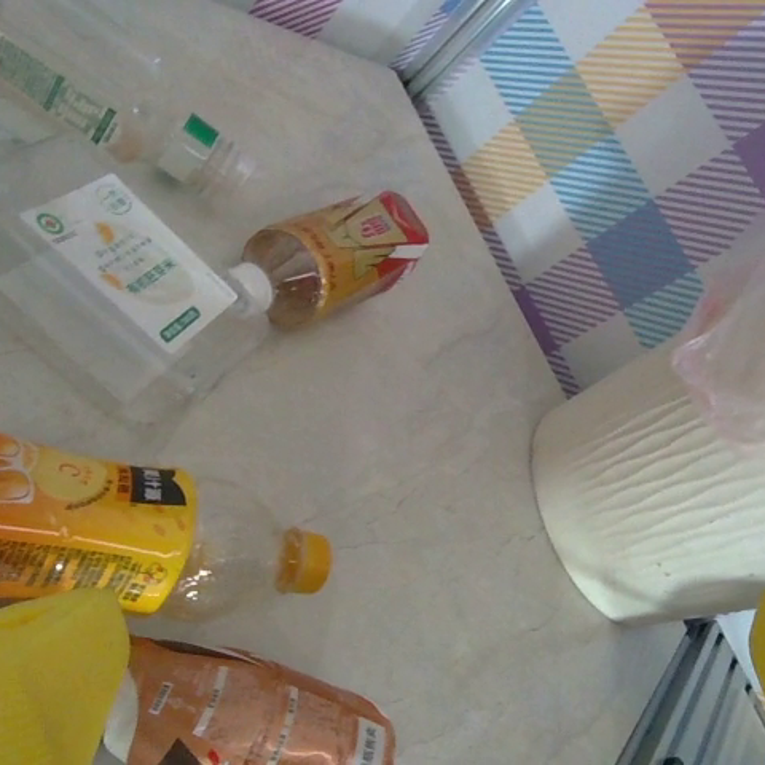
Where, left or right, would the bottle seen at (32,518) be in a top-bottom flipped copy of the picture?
left
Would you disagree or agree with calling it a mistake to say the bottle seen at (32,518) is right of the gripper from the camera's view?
agree
